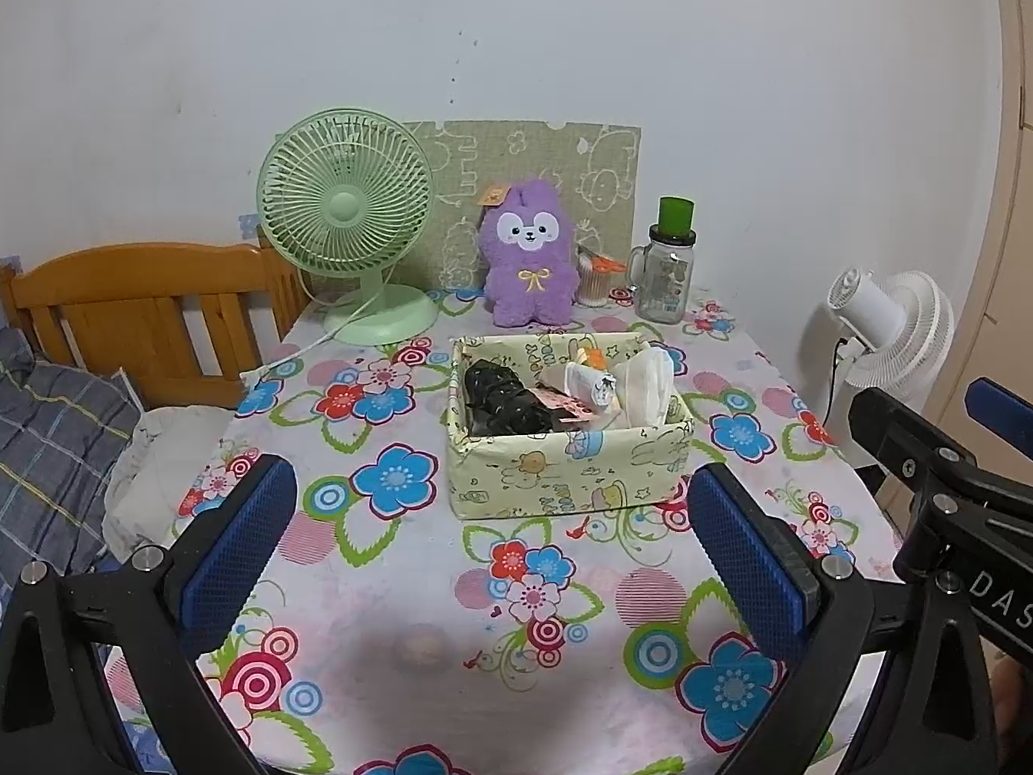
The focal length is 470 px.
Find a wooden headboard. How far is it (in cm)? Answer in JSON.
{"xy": [119, 295], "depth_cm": 75.8}
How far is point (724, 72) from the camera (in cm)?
63.6
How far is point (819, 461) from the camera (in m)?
0.413
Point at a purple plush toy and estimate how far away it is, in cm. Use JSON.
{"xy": [528, 232], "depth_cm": 67.9}
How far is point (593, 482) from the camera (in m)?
0.363
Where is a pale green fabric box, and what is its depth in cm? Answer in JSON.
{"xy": [618, 467], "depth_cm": 35.7}
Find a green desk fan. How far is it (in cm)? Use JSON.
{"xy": [344, 183], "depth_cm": 50.6}
